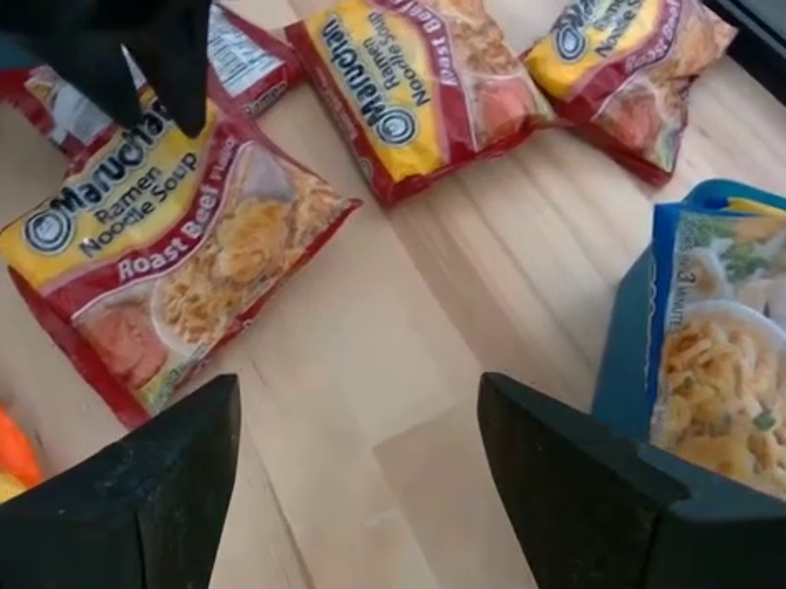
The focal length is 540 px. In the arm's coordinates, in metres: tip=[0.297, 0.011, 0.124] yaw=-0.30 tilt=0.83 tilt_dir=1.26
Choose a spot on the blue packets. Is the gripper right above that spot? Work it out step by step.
Blue packets: pixel (750, 346)
Where the gripper would land: (339, 489)
Offset right in the picture ~ 0.120 m
Offset up in the picture ~ 0.028 m
Picture right, in the arm's axes = (cos(yaw), sin(yaw)) = (cos(-0.30), sin(-0.30)) = (0.955, -0.296)
Picture up, in the arm's axes = (-sin(yaw), cos(yaw)) = (0.296, 0.955)
Move = offset right * picture right + offset up * picture up = 0.120 * (0.955, -0.296) + 0.028 * (0.296, 0.955) = (0.123, -0.009) m
Goal = tip + move = (0.297, 0.011) + (0.123, -0.009) = (0.420, 0.002) m
Length of the move = sqrt(0.123**2 + (-0.009)**2) = 0.123 m
Lined up (within 0.02 m)? 0.123 >= 0.02, so no
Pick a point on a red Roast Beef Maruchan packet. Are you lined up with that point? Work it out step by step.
Red Roast Beef Maruchan packet: pixel (172, 249)
Where the gripper would land: (339, 489)
Offset right in the picture ~ -0.073 m
Offset up in the picture ~ 0.095 m
Picture right, in the arm's axes = (cos(yaw), sin(yaw)) = (cos(-0.30), sin(-0.30)) = (0.955, -0.296)
Picture up, in the arm's axes = (-sin(yaw), cos(yaw)) = (0.296, 0.955)
Move = offset right * picture right + offset up * picture up = -0.073 * (0.955, -0.296) + 0.095 * (0.296, 0.955) = (-0.042, 0.112) m
Goal = tip + move = (0.297, 0.011) + (-0.042, 0.112) = (0.255, 0.123) m
Length of the move = sqrt((-0.042)**2 + 0.112**2) = 0.120 m
Lined up (within 0.02 m)? 0.120 >= 0.02, so no
